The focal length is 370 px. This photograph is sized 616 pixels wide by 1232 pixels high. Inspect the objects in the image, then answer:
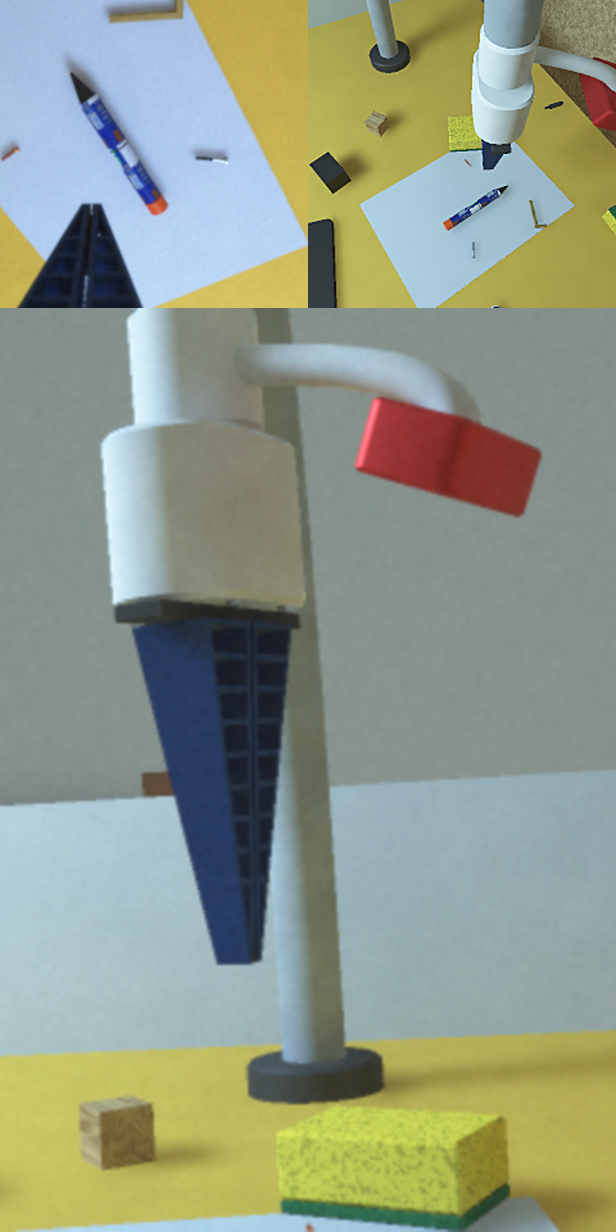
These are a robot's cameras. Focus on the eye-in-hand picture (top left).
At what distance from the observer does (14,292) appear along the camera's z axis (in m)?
0.35

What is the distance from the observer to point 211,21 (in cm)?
25.9

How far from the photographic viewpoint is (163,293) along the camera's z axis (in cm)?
35.3

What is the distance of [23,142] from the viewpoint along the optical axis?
286mm

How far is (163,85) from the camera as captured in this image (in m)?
0.27

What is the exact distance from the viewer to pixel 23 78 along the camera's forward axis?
0.27 metres

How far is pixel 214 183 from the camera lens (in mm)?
308

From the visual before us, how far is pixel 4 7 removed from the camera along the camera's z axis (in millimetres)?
246
